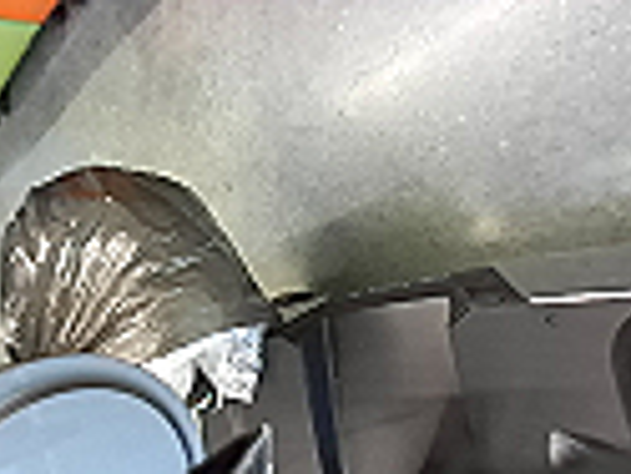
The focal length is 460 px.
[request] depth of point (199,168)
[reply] 0.997 m
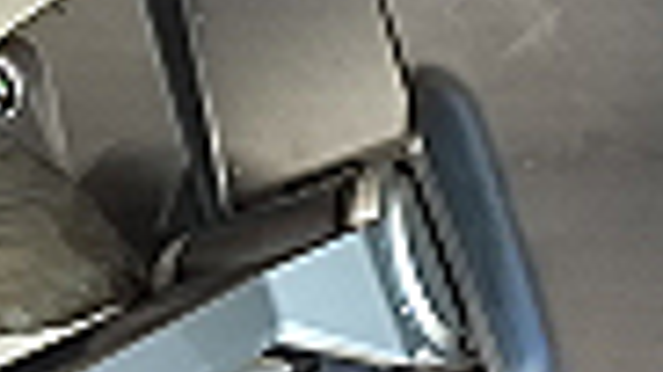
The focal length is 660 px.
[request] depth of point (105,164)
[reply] 0.561 m
